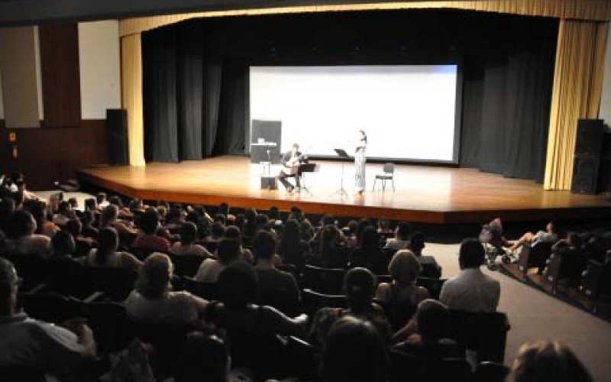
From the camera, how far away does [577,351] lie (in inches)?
189

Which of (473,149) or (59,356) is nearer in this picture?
(59,356)

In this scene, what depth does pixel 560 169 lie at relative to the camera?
11.8 meters

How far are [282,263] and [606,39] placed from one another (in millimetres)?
9193

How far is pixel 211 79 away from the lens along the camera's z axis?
55.0 ft

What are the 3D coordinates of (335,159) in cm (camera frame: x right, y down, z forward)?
(88, -92, 1644)

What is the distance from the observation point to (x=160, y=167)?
14.7m

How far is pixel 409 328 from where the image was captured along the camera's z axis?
138 inches

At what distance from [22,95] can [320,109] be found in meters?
7.58

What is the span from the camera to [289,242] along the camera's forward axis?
17.9ft

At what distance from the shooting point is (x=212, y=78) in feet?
54.9

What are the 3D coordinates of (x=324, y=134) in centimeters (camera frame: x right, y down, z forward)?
(53, -160, 1596)

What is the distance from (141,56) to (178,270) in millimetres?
11781

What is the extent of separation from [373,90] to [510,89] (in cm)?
358

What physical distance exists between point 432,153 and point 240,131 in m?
6.07

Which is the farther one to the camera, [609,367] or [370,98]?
[370,98]

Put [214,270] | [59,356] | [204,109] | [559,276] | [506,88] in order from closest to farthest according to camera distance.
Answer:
[59,356], [214,270], [559,276], [506,88], [204,109]

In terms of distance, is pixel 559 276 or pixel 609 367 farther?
pixel 559 276

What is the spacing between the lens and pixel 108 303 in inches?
136

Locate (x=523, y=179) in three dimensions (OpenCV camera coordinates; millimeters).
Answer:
(5117, -278, 13281)

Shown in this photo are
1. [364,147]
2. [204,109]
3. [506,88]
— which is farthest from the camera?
[204,109]

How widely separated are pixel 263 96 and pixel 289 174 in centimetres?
685

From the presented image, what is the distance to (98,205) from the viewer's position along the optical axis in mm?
8148
